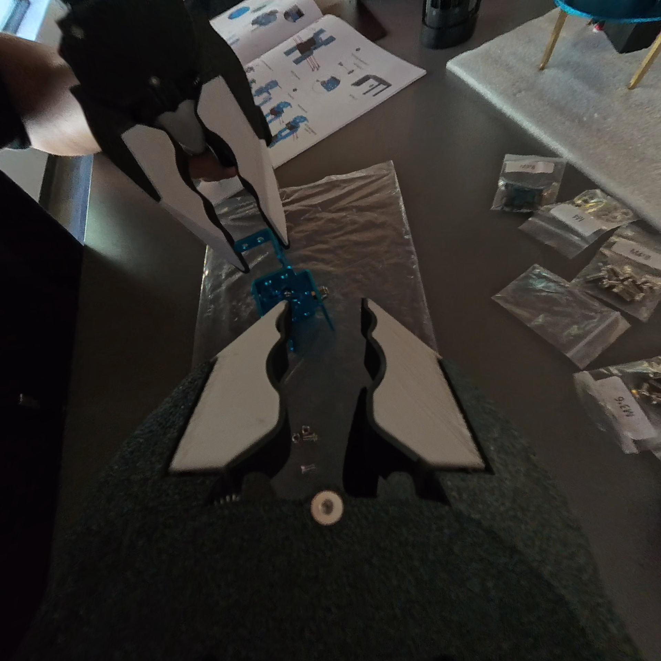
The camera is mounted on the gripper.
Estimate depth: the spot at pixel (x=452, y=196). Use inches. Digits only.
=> 8.6
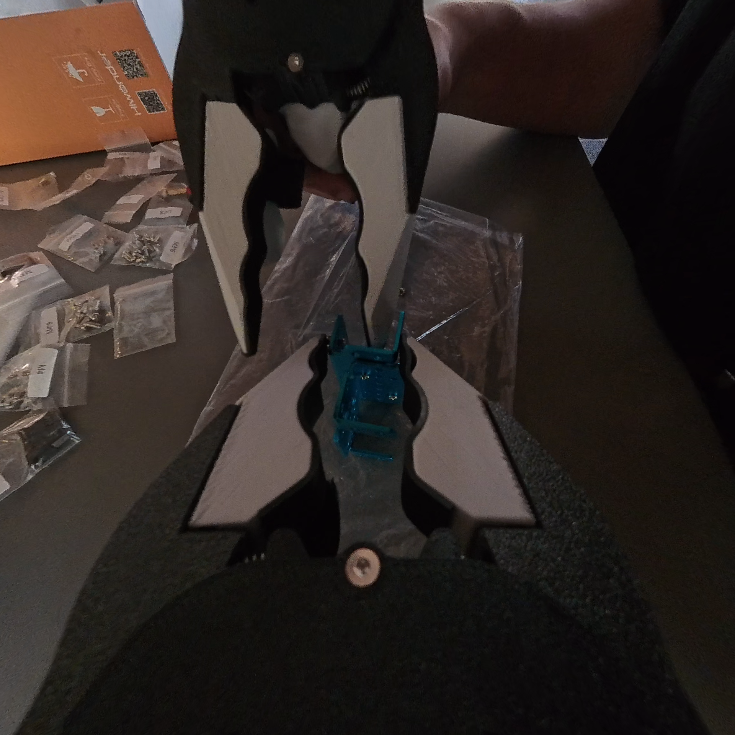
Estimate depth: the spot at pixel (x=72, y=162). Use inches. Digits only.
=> 11.2
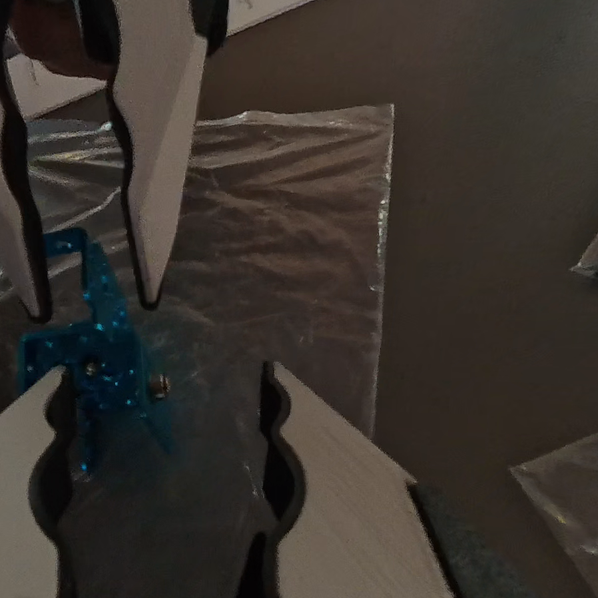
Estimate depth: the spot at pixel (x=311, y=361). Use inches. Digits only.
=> 7.7
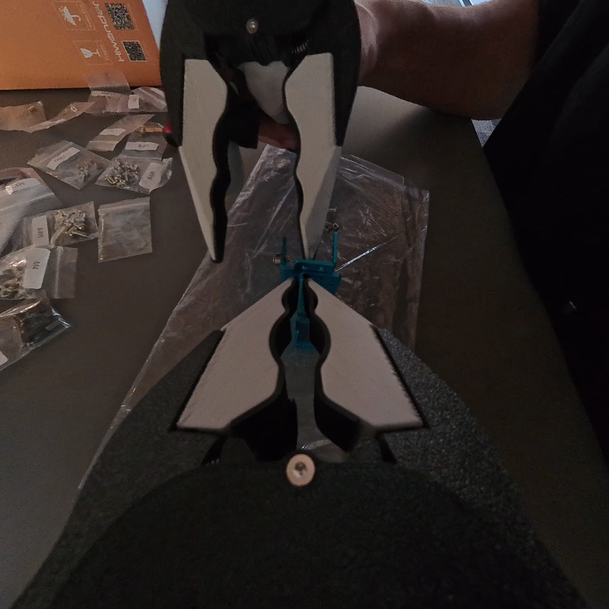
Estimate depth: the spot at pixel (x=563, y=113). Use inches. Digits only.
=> 7.5
